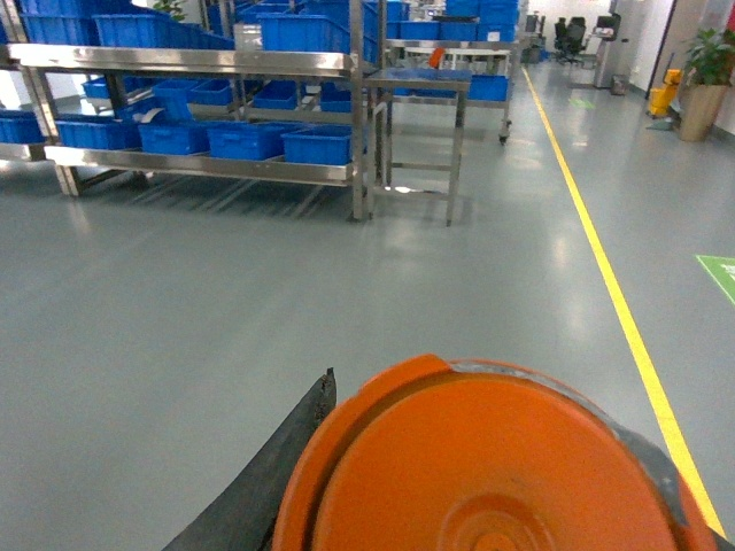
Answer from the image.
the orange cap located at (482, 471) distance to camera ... 7.5 cm.
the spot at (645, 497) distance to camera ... 6.8 cm.
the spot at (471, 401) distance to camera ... 7.5 cm.
